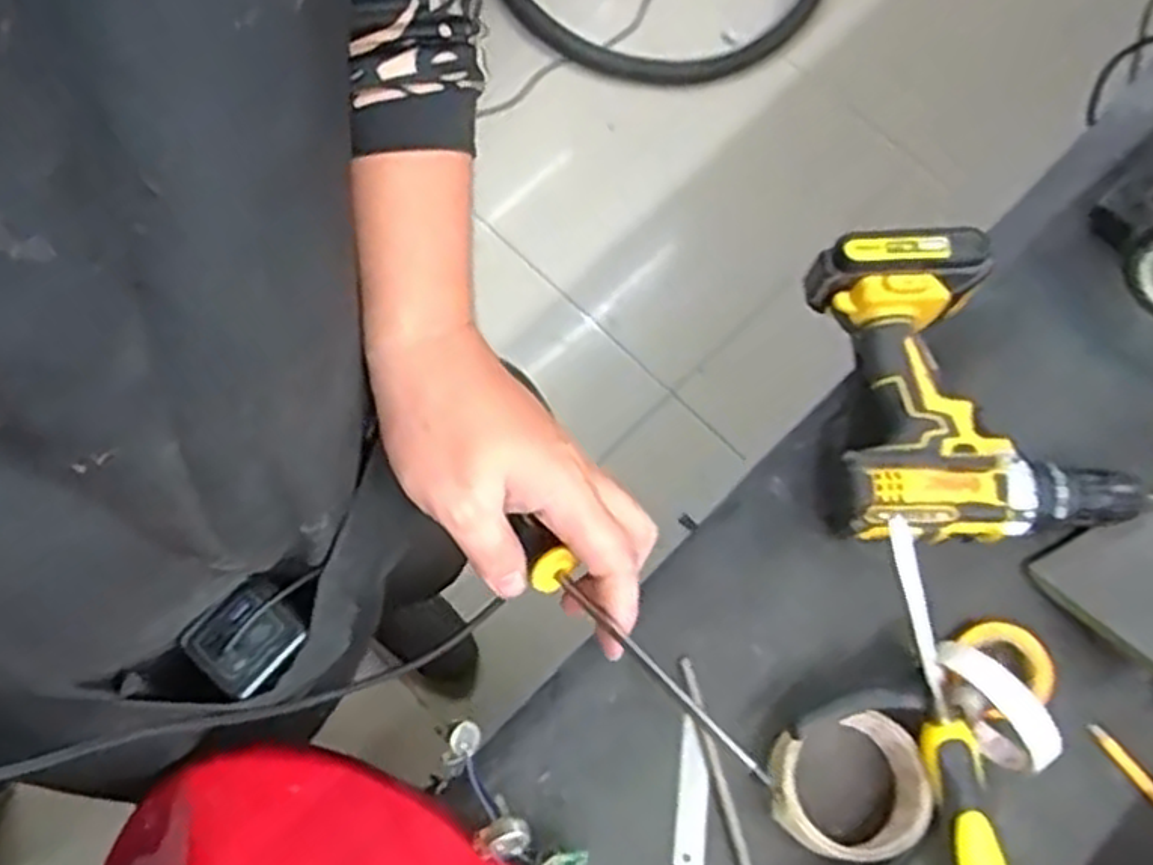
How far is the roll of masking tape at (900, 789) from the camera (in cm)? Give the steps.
Opposite edges: (771, 789), (932, 789)
Actual size: about 9.8 cm
Apparent size = 932 - 771 = 161 px
Focal length: about 970 px
Distance = focal length * actual size / apparent size = 970 * 9.8 / 161 = 59.0 cm
